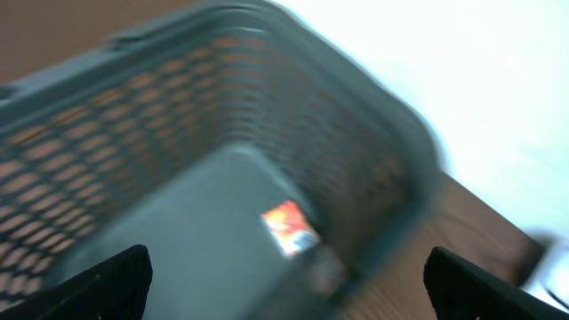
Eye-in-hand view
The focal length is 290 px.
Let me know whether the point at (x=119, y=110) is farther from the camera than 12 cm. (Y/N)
Y.
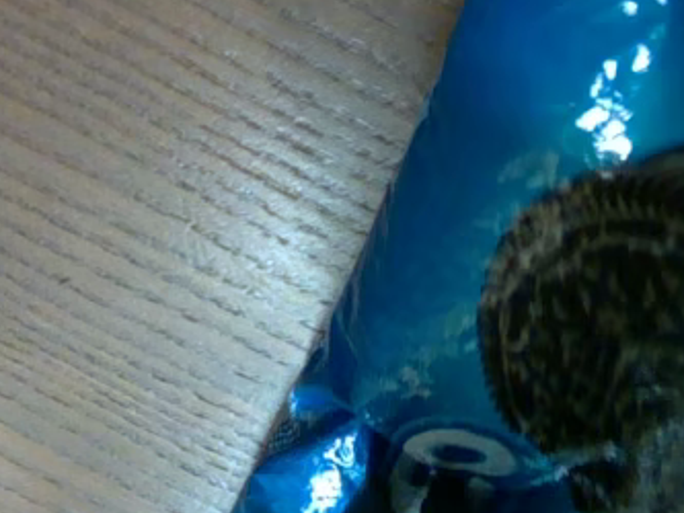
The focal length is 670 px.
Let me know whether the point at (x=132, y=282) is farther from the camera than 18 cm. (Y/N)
N.
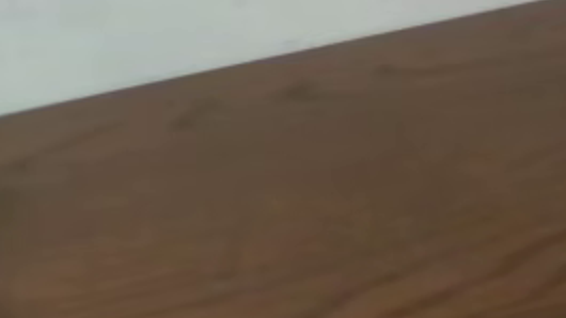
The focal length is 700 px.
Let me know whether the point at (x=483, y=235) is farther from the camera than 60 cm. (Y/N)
N.
